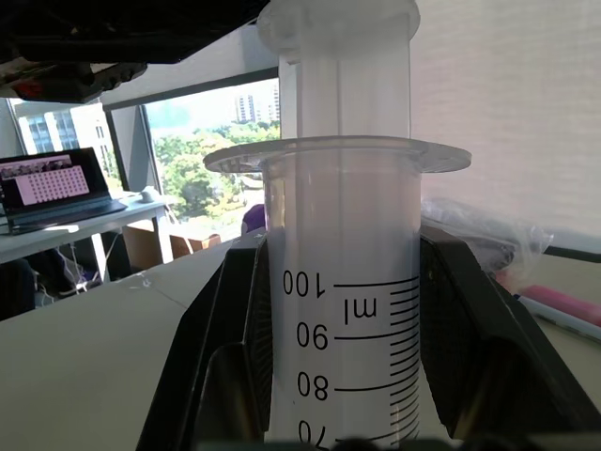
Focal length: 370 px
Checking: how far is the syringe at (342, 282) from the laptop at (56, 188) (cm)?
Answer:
It comes to 152.5 cm.
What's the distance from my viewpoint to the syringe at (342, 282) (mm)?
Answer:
I'd estimate 77 mm.
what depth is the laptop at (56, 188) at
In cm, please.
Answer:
Looks like 132.2 cm.
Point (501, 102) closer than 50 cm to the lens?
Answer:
No.
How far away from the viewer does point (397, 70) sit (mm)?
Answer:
Estimated at 85 mm.
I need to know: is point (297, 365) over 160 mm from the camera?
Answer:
No.
